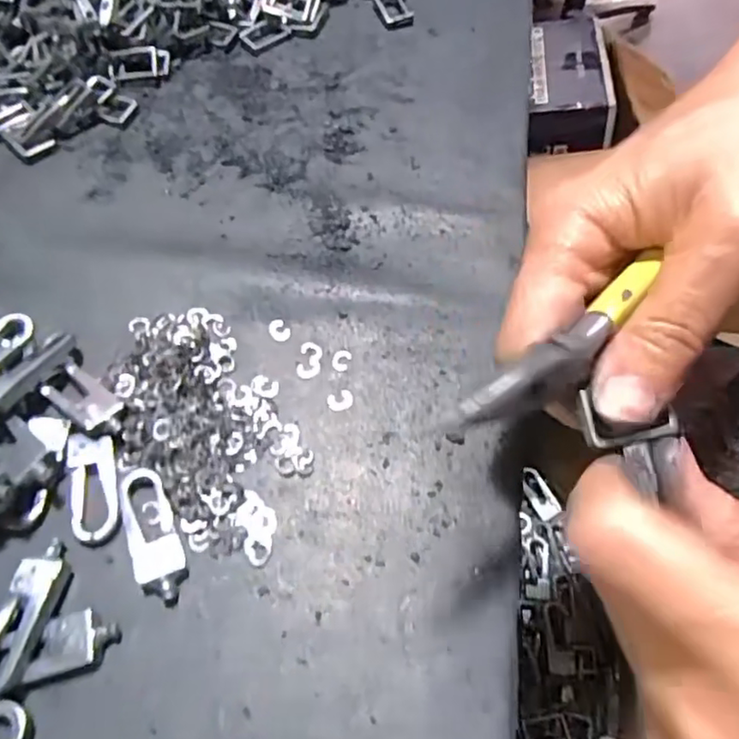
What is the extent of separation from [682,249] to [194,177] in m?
0.211

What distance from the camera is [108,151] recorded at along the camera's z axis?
11.44 inches

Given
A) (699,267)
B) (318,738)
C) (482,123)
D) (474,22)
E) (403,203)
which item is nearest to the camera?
(699,267)

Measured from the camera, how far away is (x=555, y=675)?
1.116 ft

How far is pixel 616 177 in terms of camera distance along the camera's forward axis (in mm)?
166

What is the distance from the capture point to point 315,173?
28.2 centimetres

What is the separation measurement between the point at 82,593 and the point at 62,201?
17.3cm

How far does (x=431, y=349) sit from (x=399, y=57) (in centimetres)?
18.4

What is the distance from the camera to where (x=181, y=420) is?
21.2 cm

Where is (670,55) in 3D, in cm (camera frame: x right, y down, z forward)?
(73.1, -76.2, 148.7)

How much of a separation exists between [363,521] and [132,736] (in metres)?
0.088

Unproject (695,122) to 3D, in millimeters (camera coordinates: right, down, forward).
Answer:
(86, -65, 161)

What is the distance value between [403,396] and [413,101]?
168 mm

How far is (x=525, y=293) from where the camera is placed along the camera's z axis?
170 millimetres

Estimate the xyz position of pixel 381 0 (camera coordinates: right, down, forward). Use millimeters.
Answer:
(7, -209, 347)

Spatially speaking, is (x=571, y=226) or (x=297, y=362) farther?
(x=297, y=362)

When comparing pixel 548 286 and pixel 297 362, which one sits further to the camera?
pixel 297 362

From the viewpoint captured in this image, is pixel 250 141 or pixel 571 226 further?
pixel 250 141

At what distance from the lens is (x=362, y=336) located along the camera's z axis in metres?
0.238

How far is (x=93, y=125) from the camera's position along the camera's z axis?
0.981 feet

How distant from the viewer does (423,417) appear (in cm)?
22.1

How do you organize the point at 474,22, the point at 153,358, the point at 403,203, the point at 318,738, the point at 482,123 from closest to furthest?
the point at 318,738
the point at 153,358
the point at 403,203
the point at 482,123
the point at 474,22
